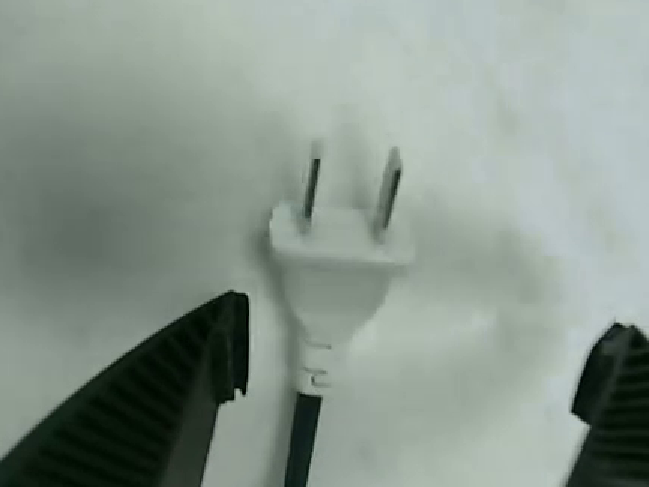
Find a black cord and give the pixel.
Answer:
(302, 474)

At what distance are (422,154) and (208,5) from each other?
0.153 ft

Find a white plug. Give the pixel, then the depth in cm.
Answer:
(338, 254), 13.3 cm

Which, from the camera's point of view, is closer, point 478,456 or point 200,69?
point 200,69

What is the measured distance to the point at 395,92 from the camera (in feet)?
0.398

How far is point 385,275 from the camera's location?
0.136 meters

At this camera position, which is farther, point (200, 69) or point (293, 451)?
point (293, 451)

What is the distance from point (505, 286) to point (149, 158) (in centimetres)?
7.5

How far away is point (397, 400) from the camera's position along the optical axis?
0.515ft

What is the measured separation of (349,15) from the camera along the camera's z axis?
11.4cm

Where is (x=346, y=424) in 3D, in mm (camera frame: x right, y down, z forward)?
(5, 42, 161)

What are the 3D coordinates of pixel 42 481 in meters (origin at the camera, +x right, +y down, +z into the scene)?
(-0.035, 0.030, 0.084)

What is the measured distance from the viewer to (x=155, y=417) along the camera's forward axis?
0.096 metres

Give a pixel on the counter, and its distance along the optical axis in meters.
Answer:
(26, 51), 0.122 meters

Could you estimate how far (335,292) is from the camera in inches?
5.46

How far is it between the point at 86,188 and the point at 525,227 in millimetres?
86

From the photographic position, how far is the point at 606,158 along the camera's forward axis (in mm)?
128

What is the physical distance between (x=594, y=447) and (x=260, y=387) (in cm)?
8.0

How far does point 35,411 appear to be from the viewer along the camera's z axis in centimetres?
16.1
